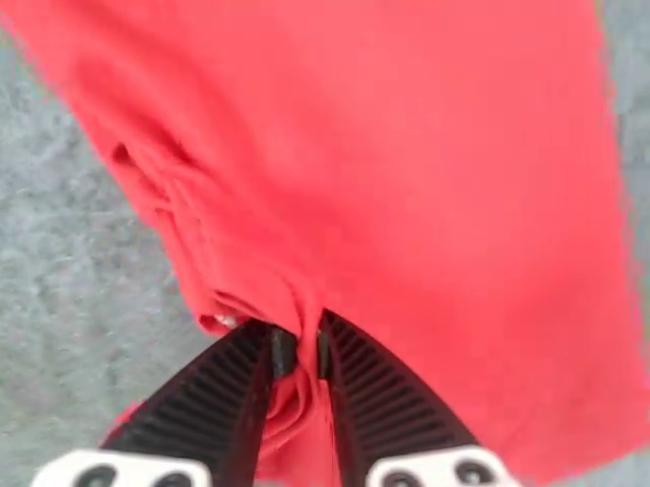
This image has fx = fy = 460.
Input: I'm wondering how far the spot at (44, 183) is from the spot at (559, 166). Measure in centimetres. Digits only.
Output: 16.2
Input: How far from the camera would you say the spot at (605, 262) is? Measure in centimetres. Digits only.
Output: 14.7
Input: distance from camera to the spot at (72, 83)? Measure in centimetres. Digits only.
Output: 12.4
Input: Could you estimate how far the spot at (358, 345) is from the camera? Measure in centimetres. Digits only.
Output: 11.2
